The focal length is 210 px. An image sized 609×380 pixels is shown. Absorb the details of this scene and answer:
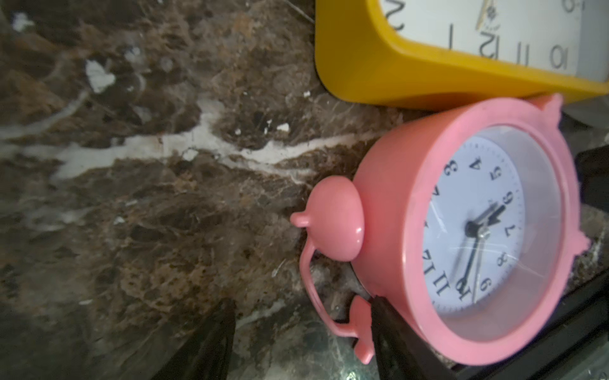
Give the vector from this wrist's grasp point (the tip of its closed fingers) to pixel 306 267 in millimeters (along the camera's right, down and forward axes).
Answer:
(2, -16, 7)

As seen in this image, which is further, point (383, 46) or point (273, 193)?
point (273, 193)

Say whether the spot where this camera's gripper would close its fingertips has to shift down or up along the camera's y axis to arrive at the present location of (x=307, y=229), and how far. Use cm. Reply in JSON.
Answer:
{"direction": "up", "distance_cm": 3.3}

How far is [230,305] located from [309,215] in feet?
0.164

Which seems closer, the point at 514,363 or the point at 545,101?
the point at 545,101

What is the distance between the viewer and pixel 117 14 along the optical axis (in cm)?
8.0

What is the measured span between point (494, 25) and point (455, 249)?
96 mm

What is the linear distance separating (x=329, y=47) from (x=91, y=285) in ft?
0.423

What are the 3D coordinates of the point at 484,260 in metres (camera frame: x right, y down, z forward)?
(0.090, 0.033, 0.105)

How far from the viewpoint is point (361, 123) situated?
110mm

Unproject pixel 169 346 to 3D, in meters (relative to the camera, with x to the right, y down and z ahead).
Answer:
(-0.057, 0.063, 0.091)

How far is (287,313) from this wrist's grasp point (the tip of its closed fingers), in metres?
0.014

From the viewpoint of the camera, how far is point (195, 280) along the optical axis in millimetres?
92

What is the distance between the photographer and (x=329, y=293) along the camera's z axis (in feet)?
0.364

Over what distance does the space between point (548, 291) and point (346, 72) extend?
13.3 centimetres

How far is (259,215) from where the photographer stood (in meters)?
0.099

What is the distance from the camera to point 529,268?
105mm

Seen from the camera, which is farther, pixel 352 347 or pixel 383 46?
pixel 352 347

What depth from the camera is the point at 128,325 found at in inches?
3.40

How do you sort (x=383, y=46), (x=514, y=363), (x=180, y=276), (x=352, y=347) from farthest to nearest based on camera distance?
1. (x=514, y=363)
2. (x=352, y=347)
3. (x=180, y=276)
4. (x=383, y=46)

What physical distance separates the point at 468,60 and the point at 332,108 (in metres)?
0.054

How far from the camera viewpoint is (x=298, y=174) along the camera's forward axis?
4.04 inches

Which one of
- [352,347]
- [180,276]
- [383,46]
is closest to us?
[383,46]

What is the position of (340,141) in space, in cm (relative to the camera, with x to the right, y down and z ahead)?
(1.9, -2.3, 10.8)

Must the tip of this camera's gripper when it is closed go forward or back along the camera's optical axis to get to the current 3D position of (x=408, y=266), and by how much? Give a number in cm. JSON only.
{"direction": "back", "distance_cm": 2.2}

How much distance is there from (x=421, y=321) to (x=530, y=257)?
0.077 m

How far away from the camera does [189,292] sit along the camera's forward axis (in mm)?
92
